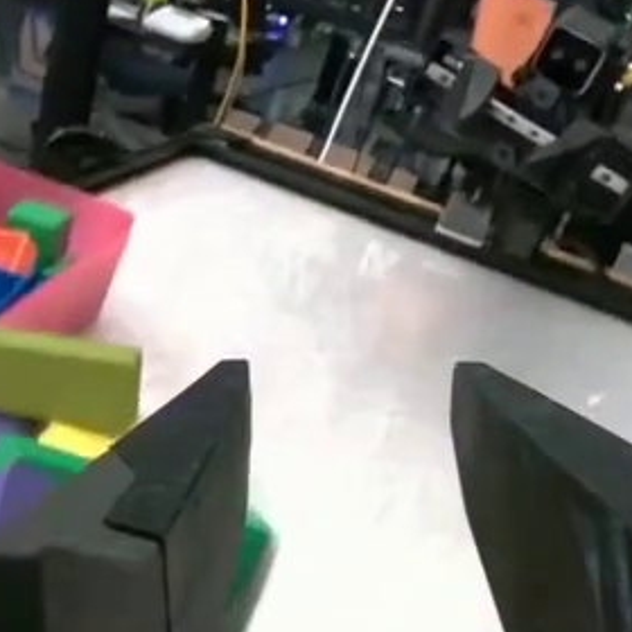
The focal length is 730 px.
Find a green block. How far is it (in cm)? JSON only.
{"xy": [30, 375], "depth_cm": 23.3}
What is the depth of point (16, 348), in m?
0.233
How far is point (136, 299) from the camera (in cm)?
46.2
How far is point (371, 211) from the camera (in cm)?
72.8
